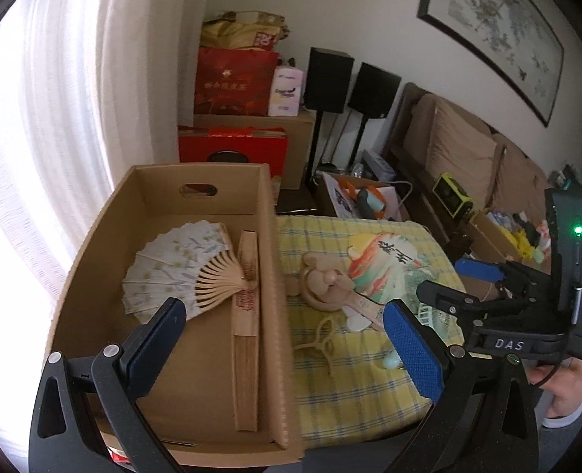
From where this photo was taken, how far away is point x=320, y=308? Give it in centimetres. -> 32.2 cm or so.
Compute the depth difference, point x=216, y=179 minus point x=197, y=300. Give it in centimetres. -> Something like 8.9 cm.
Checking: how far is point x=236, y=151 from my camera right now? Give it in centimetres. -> Point x=236, y=151 sits about 59.5 cm away.
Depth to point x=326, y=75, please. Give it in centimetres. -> 64.6 cm from the camera.
